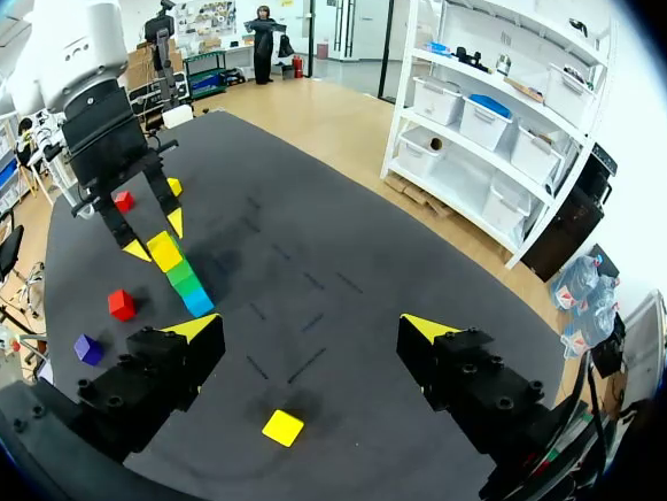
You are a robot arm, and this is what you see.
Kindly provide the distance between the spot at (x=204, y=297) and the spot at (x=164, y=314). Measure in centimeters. About 7.9cm
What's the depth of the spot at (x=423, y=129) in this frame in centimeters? About 148.7cm
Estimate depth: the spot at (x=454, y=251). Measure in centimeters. About 37.5cm
